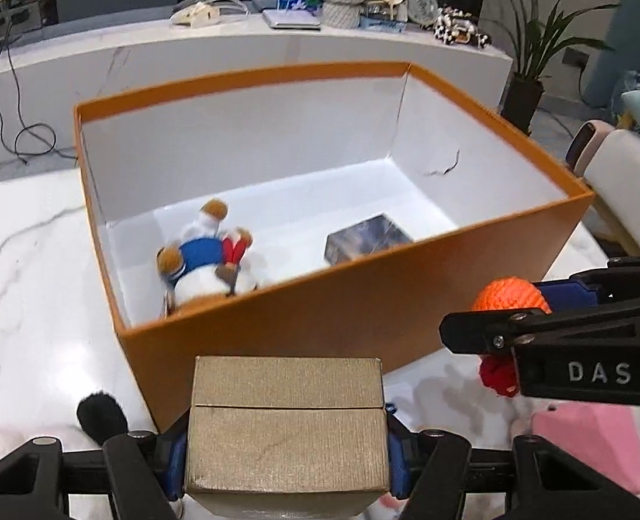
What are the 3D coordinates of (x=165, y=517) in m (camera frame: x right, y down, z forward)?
(-0.026, 0.043, 0.062)

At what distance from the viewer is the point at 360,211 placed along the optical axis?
1.095 feet

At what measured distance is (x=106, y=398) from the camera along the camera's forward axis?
0.171 m

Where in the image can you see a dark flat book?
[368, 245]

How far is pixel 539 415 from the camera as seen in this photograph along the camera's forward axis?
247 millimetres

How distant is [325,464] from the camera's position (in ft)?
0.333

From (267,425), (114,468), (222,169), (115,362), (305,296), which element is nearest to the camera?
(114,468)

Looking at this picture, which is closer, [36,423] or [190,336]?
[190,336]

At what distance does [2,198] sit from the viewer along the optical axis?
309mm

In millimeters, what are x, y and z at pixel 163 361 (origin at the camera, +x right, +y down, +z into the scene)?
(-53, 33, 138)

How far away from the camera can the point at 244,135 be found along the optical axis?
305 mm

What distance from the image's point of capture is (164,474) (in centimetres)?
9.1

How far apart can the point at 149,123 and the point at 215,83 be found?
1.95 inches

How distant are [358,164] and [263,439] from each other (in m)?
0.306

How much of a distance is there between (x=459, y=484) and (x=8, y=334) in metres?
0.268

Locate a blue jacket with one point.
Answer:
[201,252]

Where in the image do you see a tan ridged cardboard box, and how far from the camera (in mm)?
(286, 434), 106 mm

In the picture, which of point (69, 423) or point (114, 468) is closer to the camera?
point (114, 468)

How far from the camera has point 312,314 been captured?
0.163m
